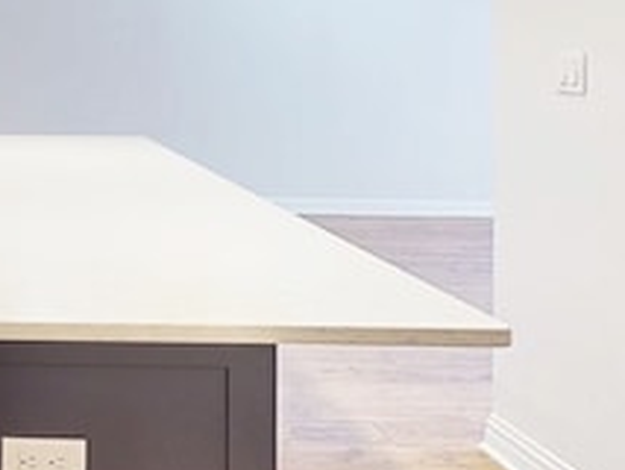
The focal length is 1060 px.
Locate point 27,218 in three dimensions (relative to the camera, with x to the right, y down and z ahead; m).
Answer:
(-0.61, -0.03, 2.22)

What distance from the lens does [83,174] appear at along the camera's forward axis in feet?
10.1

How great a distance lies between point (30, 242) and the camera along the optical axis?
1.95m

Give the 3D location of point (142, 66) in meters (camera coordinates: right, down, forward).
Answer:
(-1.32, -1.32, 8.23)

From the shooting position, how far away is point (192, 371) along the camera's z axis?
153cm

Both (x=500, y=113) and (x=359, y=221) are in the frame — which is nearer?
(x=500, y=113)

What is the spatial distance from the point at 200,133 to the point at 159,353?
23.0ft

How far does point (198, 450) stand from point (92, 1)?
23.0ft

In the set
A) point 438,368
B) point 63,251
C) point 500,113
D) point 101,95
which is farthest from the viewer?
point 101,95

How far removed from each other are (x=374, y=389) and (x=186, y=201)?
177cm

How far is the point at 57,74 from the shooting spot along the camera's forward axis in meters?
8.06

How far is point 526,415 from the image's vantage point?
3.36m

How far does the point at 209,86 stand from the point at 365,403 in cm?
485

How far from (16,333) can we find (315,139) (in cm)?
733

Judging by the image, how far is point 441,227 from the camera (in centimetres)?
828

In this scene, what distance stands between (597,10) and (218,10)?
5762 mm

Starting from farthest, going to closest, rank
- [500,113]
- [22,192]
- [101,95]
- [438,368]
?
[101,95], [438,368], [500,113], [22,192]

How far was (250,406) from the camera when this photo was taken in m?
1.54

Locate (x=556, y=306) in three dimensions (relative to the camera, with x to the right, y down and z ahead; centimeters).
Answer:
(64, 19, 317)

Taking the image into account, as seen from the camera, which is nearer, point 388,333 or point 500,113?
point 388,333

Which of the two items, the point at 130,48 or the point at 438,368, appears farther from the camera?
the point at 130,48

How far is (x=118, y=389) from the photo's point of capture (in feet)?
4.94

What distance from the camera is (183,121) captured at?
8.37 meters
